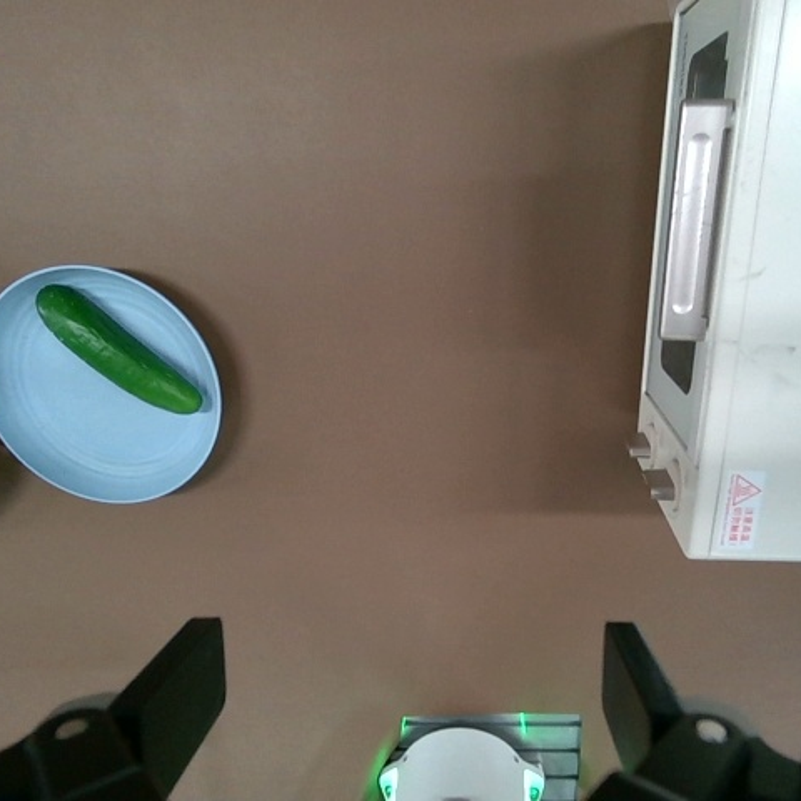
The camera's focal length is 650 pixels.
Prompt: To make the centring error on the handle worse, should the camera be rotated left or right? Return JSON.
Response: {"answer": "left"}

Prompt: If the frame stays fixed, which way must the picture move to put the handle in the centre, left or right? Return JSON.
Response: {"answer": "left"}

